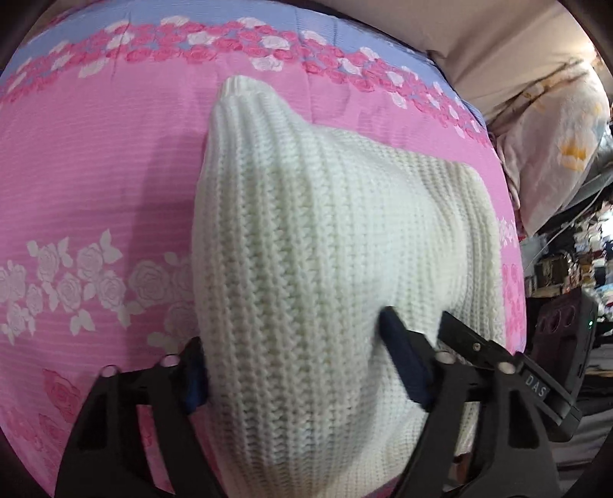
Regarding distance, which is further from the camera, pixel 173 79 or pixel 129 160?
pixel 173 79

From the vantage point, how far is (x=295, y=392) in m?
0.074

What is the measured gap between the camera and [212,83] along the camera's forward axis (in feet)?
0.509

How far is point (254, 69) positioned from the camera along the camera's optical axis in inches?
6.98

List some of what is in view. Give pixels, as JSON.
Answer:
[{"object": "pale printed pillow", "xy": [556, 153]}, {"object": "cream knitted sweater", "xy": [326, 230]}, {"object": "pink rose bedspread", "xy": [96, 172]}]

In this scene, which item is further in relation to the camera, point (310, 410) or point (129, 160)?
point (129, 160)

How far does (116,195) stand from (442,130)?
1.404 ft

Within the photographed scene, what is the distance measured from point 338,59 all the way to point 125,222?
0.309 metres

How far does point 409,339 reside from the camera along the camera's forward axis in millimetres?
83

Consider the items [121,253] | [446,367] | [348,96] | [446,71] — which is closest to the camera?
[446,367]

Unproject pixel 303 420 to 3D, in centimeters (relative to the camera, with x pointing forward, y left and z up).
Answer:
(7.3, 0.1, -6.4)

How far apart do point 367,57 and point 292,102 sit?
0.720 feet

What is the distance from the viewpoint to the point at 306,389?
0.246 ft

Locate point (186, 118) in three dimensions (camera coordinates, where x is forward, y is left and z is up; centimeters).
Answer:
(14.0, 9.0, 10.0)

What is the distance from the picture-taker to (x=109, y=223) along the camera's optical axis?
0.347 ft

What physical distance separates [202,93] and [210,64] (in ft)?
0.158

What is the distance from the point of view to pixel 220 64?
163 mm

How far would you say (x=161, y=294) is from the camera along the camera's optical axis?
0.370 ft
